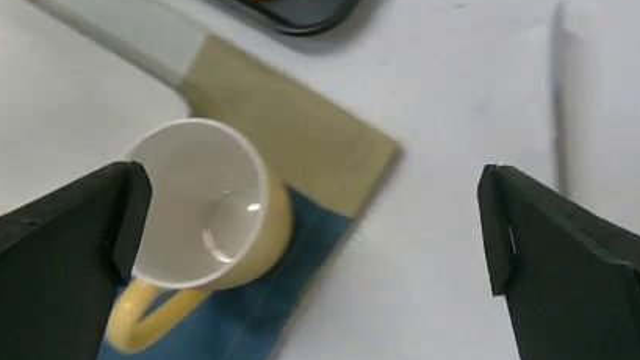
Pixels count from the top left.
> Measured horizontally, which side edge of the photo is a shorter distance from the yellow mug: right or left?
left
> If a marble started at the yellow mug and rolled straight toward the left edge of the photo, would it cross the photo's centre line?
no
